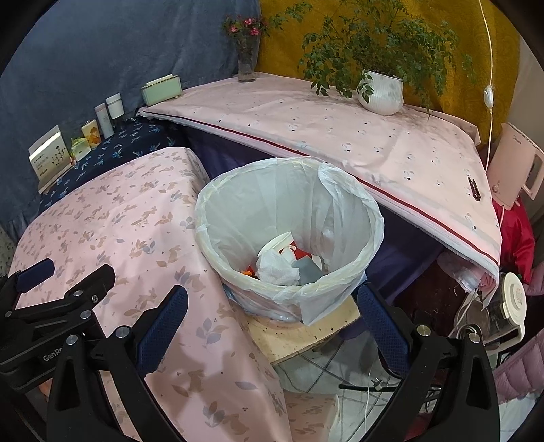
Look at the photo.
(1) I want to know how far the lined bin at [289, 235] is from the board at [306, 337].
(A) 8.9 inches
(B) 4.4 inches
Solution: (A) 8.9 inches
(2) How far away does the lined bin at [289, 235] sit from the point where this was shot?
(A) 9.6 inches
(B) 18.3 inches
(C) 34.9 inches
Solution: (B) 18.3 inches
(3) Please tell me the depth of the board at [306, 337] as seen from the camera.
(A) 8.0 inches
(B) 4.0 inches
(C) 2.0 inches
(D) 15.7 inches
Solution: (D) 15.7 inches
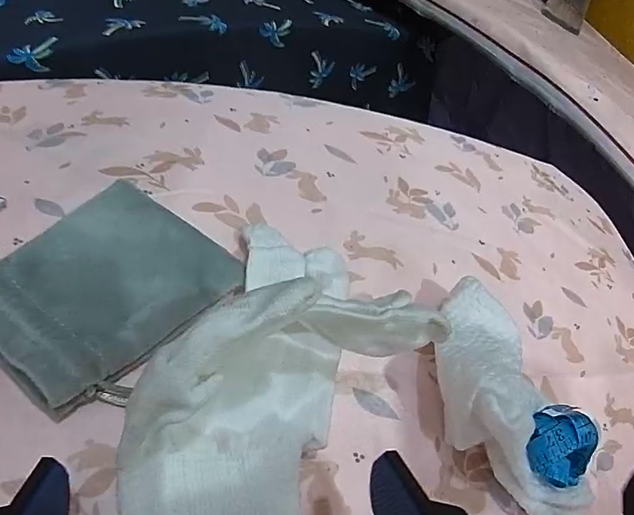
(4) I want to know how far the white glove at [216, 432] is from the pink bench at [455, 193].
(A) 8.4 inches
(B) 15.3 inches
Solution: (A) 8.4 inches
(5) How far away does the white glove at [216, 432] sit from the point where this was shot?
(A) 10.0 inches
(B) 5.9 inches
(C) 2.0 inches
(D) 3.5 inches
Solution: (B) 5.9 inches
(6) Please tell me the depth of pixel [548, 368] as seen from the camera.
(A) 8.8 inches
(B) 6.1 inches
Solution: (A) 8.8 inches
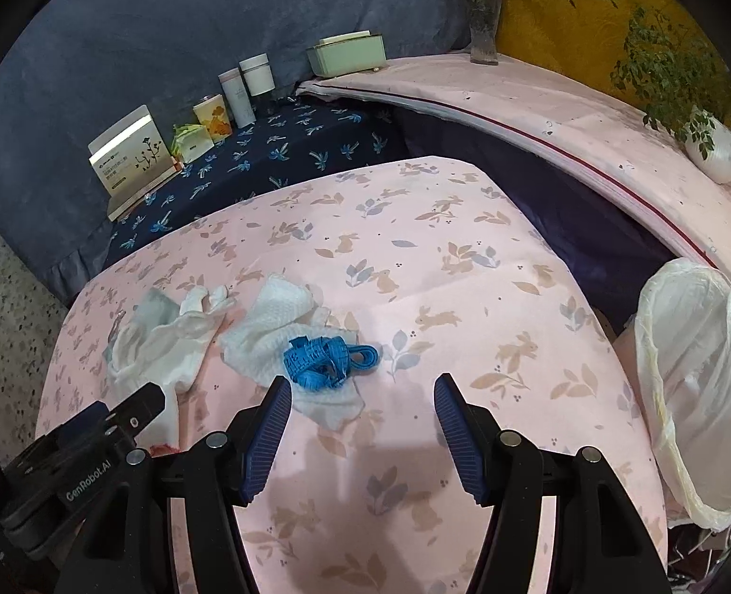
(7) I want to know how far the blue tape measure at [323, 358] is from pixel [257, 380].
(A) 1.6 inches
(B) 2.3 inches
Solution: (A) 1.6 inches
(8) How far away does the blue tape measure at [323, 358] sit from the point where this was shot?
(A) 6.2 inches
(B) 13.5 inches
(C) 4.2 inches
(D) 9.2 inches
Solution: (A) 6.2 inches
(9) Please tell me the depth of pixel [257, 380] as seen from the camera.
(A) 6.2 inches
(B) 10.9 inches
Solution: (A) 6.2 inches
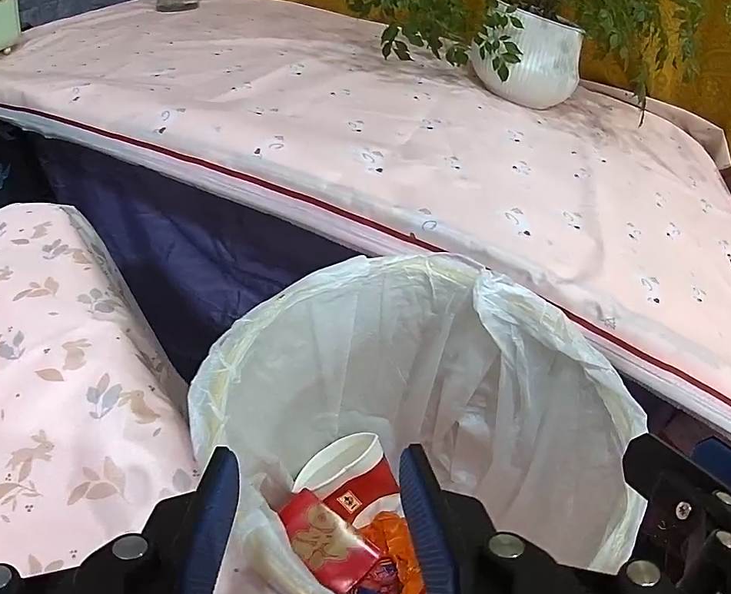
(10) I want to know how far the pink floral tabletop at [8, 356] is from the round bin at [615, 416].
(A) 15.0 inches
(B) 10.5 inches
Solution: (A) 15.0 inches
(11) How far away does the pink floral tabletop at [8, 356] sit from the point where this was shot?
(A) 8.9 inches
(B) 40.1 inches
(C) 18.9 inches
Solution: (A) 8.9 inches
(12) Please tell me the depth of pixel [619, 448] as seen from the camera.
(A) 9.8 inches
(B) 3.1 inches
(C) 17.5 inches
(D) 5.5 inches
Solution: (A) 9.8 inches
